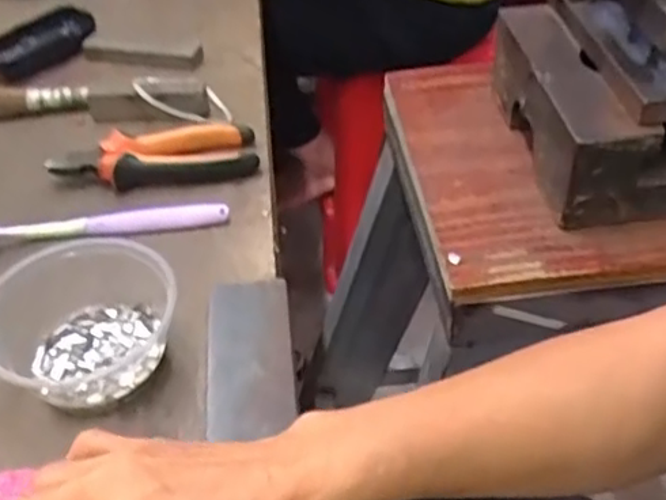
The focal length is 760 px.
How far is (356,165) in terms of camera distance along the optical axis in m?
1.284

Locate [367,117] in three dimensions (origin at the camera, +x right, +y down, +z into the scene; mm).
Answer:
(55, -209, 1201)

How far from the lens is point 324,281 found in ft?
4.899

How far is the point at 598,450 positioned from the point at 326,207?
1.122m

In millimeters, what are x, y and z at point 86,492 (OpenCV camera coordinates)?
(-100, 99, 309)

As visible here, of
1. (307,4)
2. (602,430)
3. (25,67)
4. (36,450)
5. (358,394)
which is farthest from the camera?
(307,4)

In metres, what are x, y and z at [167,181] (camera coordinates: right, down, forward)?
(-0.122, -0.051, 0.565)

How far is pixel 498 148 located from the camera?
2.130 ft

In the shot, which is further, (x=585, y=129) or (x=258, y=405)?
(x=585, y=129)

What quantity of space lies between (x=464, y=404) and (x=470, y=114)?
39.8 centimetres

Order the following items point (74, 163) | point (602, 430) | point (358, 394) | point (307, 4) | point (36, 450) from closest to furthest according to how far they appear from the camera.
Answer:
point (602, 430), point (36, 450), point (74, 163), point (358, 394), point (307, 4)

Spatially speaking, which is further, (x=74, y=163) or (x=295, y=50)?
(x=295, y=50)

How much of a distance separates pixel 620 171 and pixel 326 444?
1.078 feet

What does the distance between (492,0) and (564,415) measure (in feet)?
3.303

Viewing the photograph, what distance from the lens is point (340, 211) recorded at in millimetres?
1396

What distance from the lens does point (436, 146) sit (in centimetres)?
65.4

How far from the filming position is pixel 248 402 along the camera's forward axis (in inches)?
16.45

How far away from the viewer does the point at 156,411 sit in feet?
1.399

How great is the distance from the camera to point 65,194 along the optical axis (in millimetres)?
570

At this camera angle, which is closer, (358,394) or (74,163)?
(74,163)

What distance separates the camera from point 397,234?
856mm

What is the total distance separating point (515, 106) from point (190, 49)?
298 millimetres

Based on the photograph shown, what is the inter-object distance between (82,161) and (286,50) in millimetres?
846
